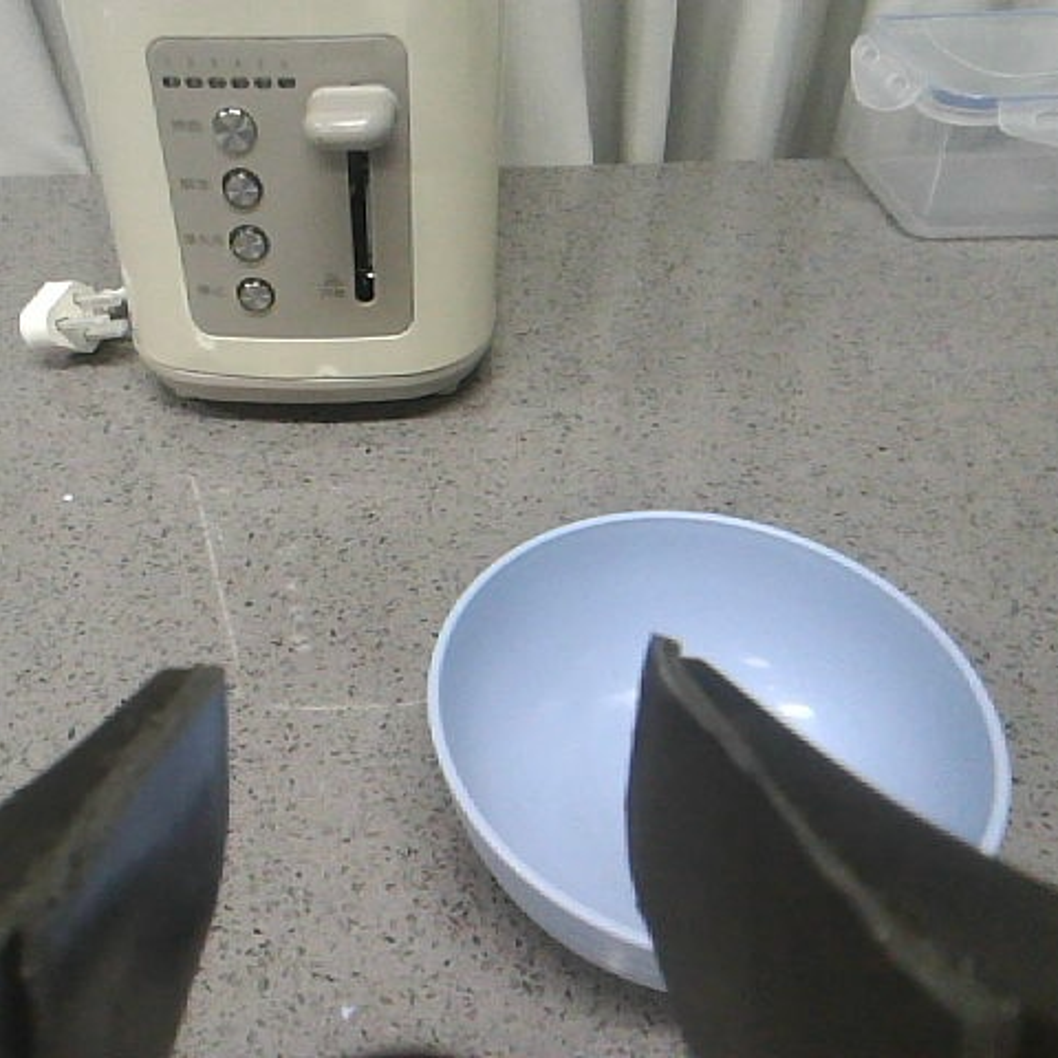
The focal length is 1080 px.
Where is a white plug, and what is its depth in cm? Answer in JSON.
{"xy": [65, 318], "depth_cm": 46.2}
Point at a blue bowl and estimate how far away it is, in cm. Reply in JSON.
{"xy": [541, 649], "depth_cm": 30.8}
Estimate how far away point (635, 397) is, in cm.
45.0
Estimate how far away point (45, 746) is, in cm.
32.0
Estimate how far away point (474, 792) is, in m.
0.272
